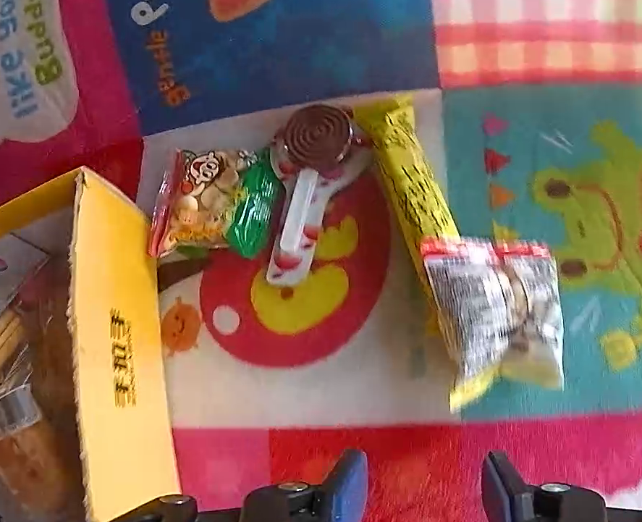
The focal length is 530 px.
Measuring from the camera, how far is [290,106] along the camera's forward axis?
33.1 cm

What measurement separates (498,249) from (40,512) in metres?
0.294

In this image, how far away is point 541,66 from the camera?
28.8 cm

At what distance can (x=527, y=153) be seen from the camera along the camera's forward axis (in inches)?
11.07

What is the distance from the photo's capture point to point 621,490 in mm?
214

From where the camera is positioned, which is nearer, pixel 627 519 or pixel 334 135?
pixel 627 519

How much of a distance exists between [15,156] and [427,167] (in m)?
0.315

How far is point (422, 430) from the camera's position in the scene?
252 millimetres

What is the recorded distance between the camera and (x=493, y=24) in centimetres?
28.0

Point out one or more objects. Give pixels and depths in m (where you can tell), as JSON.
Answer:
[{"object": "clear silver snack bag", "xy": [499, 300]}, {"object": "long yellow packet", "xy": [412, 184], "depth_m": 0.271}, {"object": "red-and-green snack bag", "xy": [209, 202], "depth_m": 0.306}, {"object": "wrapped chocolate swirl lollipop", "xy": [314, 151], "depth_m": 0.301}]

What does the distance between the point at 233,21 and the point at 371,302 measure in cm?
18.8

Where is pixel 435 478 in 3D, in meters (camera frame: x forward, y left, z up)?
(0.243, -0.053, -0.104)

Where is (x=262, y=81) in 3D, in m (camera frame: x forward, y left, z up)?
(0.325, 0.039, 0.112)

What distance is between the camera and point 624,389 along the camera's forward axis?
229 mm

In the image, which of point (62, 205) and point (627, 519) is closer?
point (627, 519)

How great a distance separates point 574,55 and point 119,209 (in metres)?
0.274

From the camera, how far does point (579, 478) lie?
222 mm

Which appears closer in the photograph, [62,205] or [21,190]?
[62,205]
